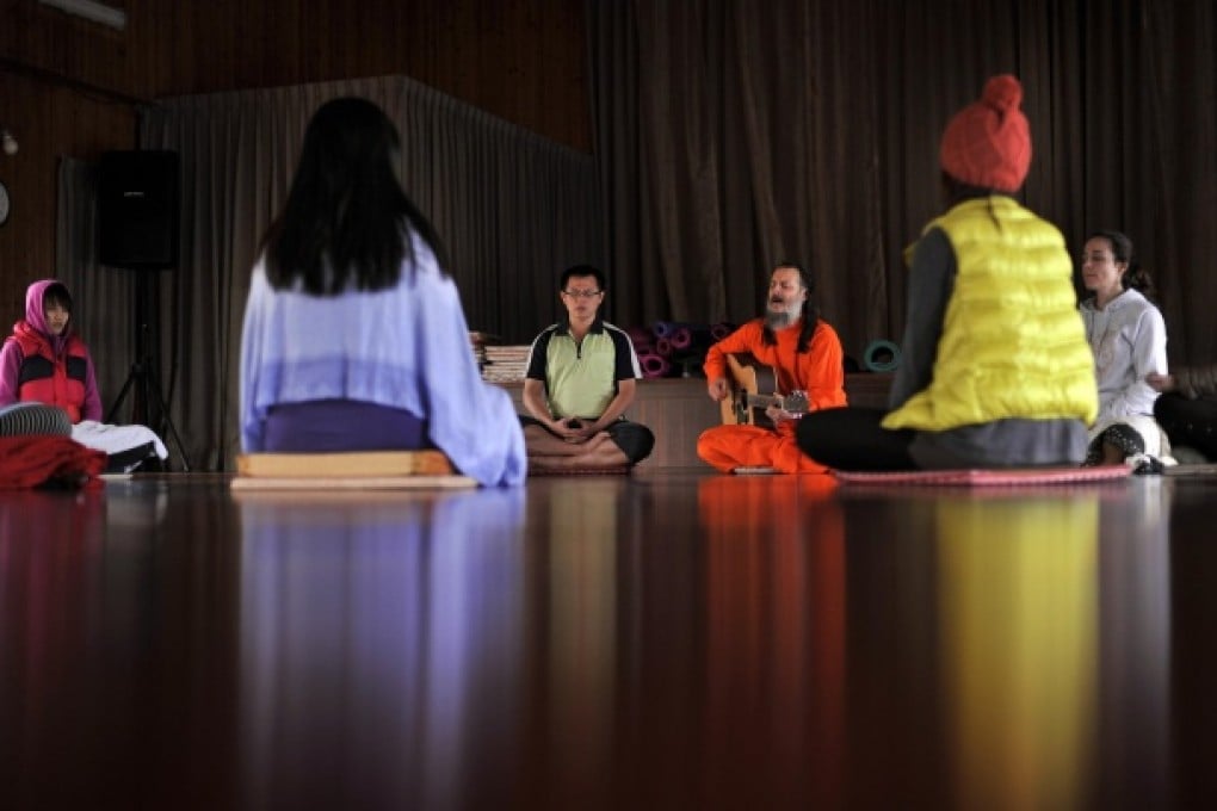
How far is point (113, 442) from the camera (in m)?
5.96
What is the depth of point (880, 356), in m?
6.89
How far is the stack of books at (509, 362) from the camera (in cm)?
682.4
